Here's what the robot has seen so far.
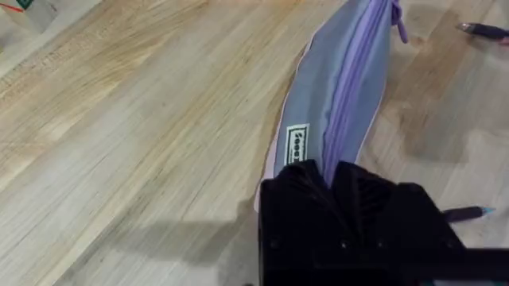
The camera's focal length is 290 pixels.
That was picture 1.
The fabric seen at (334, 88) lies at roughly twenty-one centimetres from the camera.
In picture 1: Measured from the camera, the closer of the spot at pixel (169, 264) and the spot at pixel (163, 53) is the spot at pixel (169, 264).
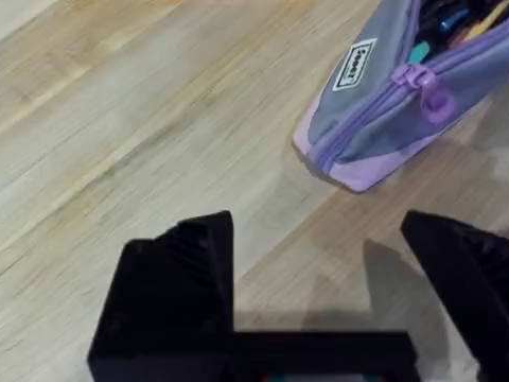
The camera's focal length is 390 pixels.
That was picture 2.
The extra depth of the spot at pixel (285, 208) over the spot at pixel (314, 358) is nineteen centimetres.
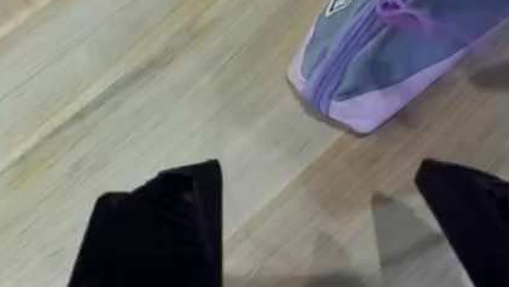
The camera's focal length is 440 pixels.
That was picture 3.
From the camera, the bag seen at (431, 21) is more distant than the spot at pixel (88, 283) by nine centimetres.
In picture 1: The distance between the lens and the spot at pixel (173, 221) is twenty-five centimetres.
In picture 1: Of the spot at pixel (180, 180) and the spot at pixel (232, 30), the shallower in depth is the spot at pixel (180, 180).
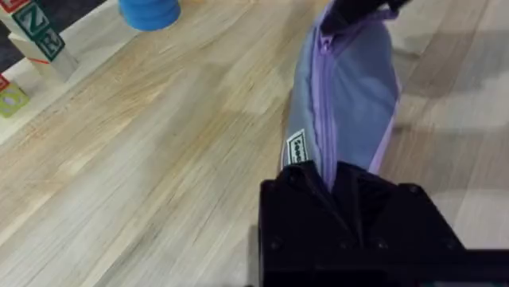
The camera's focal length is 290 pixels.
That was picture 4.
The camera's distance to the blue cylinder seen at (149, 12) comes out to thirty-six centimetres.
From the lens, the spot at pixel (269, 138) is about thirty centimetres away.
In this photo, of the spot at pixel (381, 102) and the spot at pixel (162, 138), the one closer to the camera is the spot at pixel (381, 102).
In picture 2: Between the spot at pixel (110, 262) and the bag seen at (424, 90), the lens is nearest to the bag seen at (424, 90).
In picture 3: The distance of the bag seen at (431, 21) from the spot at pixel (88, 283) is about twenty centimetres.
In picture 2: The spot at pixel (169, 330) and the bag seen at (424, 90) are eighteen centimetres apart.
